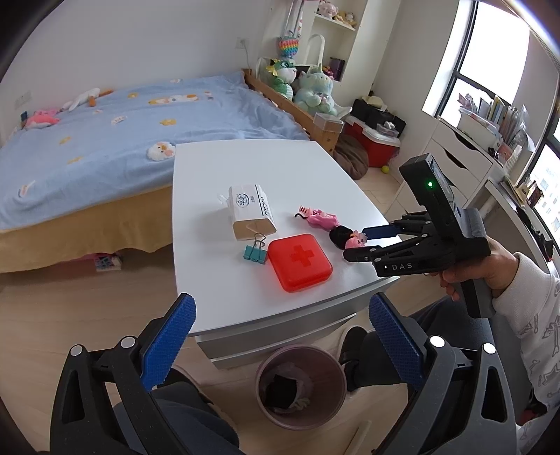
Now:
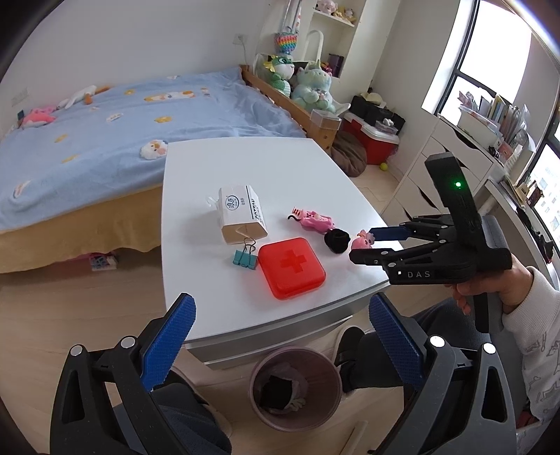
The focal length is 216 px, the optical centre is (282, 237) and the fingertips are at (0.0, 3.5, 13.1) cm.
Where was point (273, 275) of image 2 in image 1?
[283, 269]
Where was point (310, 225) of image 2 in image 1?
[317, 222]
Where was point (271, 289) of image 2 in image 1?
[281, 282]
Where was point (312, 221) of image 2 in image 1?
[318, 218]
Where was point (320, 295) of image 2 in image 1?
[327, 288]
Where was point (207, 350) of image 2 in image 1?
[216, 344]
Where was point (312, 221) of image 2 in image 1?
[319, 218]
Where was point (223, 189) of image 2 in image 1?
[233, 188]
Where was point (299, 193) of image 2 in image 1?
[304, 193]
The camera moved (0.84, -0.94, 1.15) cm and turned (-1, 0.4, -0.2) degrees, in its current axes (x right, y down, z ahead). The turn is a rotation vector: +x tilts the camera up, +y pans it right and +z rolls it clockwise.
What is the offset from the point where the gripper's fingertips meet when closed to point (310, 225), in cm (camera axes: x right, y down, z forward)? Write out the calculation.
Same point in image 1: (317, 222)
Lens distortion: small
Corrected for the turn = (317, 222) rotated by (1, -0.4, 0.2) degrees = (316, 218)
Parallax in y = 218 - 225 = -7 px, too small to triangulate
Estimated depth ≈ 28.4 cm
Right of the camera = (x - centre x) × depth / focal length = (310 - 282) × 28.4 / 216 = 3.7 cm
Down from the camera = (y - centre y) × depth / focal length = (225 - 237) × 28.4 / 216 = -1.6 cm
Offset = (right, down, depth) - fingertips = (3.7, -1.6, 28.4) - (0.0, 3.5, 13.1) = (3.7, -5.1, 15.3) cm
Would closing now pinch that exact spot? no
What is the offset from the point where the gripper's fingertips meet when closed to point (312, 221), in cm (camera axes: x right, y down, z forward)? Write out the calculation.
Same point in image 1: (318, 218)
Lens distortion: small
Corrected for the turn = (318, 218) rotated by (1, -0.4, 0.2) degrees = (317, 214)
Parallax in y = 214 - 221 = -7 px, too small to triangulate
Estimated depth ≈ 28.1 cm
Right of the camera = (x - centre x) × depth / focal length = (312 - 282) × 28.1 / 216 = 3.9 cm
Down from the camera = (y - centre y) × depth / focal length = (221 - 237) × 28.1 / 216 = -2.1 cm
Offset = (right, down, depth) - fingertips = (3.9, -2.1, 28.1) - (0.0, 3.5, 13.1) = (3.9, -5.6, 15.0) cm
Would closing now pinch that exact spot? no
